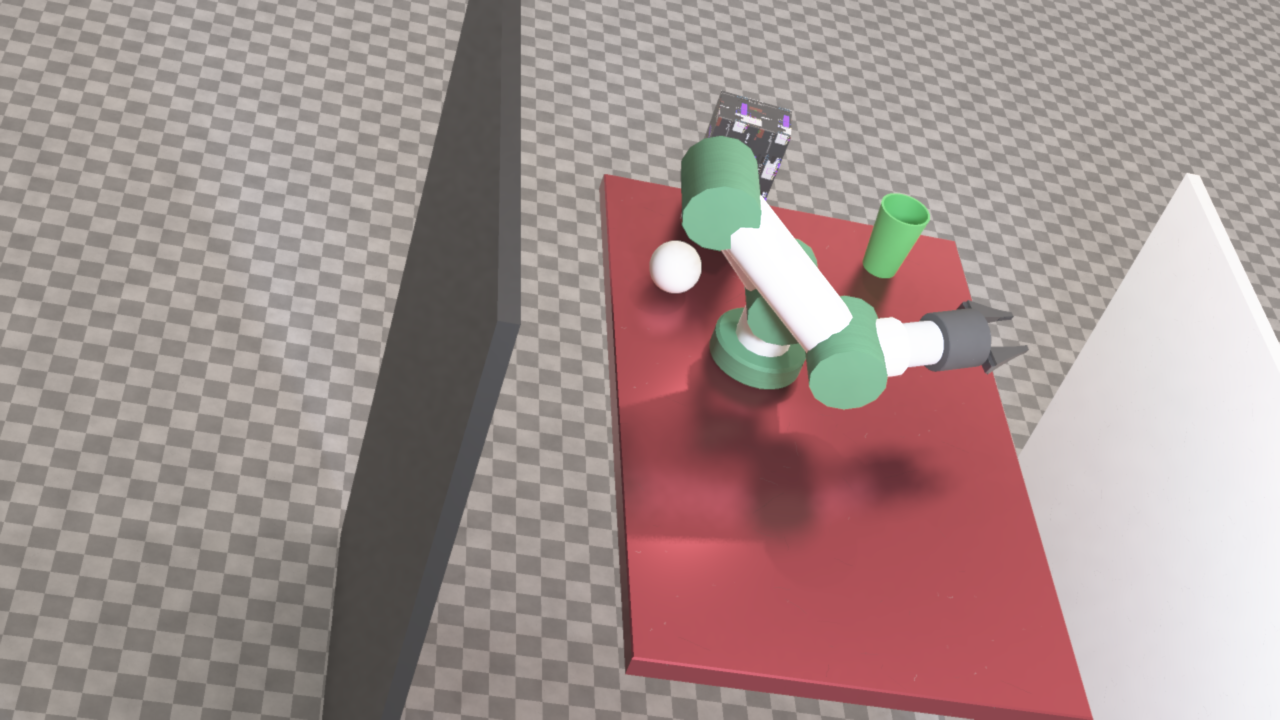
Measure the width of the ball from the image. Tell me briefly. Answer: The ball is approximately 0.2 feet in width.
Give the depth of the ball relative to the camera. Tell me briefly. Answer: The ball appears at a camera distance of 7.3 feet.
The cup at column 894, row 234 from the ball at column 675, row 267, distance? Use a full sentence. Answer: The cup at column 894, row 234 and the ball at column 675, row 267 sit about 1.1 feet from each other.
